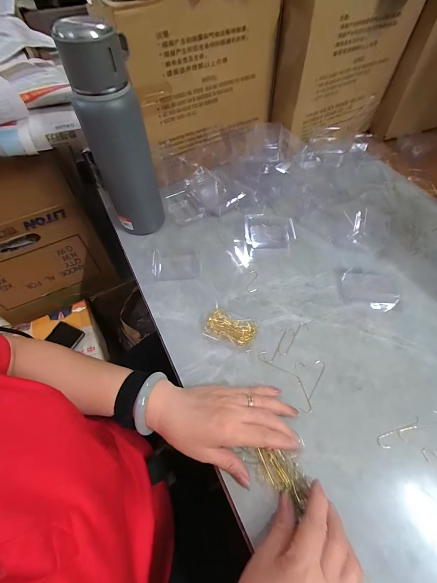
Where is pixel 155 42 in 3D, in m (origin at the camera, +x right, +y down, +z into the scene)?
(-0.093, -0.370, 0.408)

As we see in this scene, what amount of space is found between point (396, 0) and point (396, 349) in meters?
0.602

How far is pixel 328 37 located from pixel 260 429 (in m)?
0.614

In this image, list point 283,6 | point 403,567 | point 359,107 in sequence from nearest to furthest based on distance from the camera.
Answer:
point 403,567 < point 283,6 < point 359,107

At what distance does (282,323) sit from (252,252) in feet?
0.488

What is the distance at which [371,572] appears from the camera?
0.816ft

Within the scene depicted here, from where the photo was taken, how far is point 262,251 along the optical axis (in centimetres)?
48.5

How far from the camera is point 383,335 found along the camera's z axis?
1.260 ft

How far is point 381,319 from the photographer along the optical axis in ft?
1.302

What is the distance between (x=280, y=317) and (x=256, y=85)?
456mm

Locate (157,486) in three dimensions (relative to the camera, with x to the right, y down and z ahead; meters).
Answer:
(-0.085, 0.276, 0.381)

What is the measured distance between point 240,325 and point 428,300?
29.7cm

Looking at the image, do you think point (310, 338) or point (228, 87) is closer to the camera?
point (310, 338)

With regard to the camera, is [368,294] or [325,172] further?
[325,172]

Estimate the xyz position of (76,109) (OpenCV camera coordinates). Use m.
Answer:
(-0.180, -0.230, 0.349)

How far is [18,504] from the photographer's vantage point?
0.191 m

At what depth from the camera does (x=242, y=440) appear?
273 millimetres

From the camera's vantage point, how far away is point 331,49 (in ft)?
1.566

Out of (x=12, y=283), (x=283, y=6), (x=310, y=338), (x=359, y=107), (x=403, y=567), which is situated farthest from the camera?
(x=12, y=283)

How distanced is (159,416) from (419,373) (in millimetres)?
337

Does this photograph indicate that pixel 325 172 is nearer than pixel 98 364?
No

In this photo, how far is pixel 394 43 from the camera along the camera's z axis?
537 millimetres

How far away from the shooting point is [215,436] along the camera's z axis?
10.68 inches
